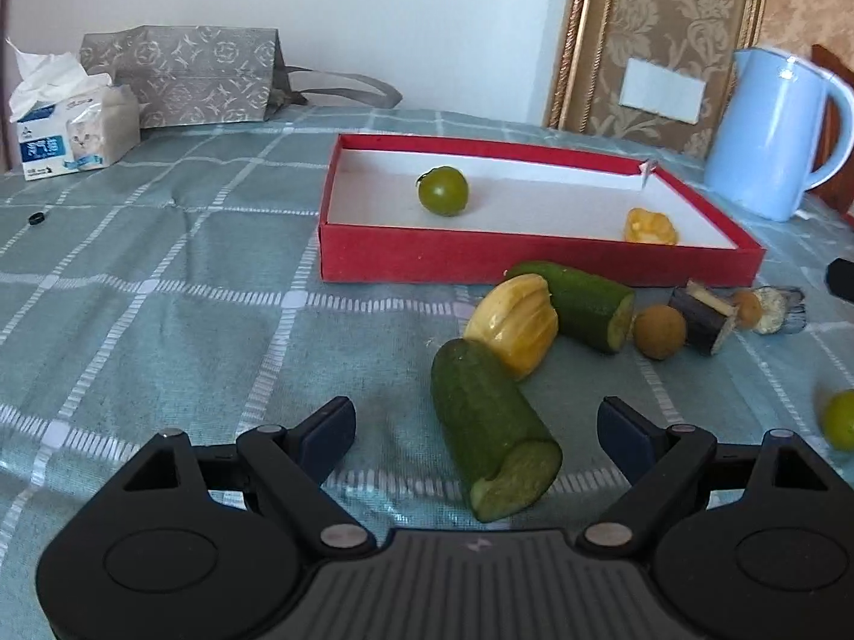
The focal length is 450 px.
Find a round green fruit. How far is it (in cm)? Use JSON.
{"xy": [443, 190], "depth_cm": 30.1}
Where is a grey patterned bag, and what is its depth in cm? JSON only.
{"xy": [187, 76], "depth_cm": 41.3}
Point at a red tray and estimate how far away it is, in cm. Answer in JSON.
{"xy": [422, 256], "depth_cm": 23.2}
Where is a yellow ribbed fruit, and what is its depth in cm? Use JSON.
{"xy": [516, 326], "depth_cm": 18.6}
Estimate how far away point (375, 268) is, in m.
0.230
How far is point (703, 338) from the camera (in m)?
0.225
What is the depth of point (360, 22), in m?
0.675
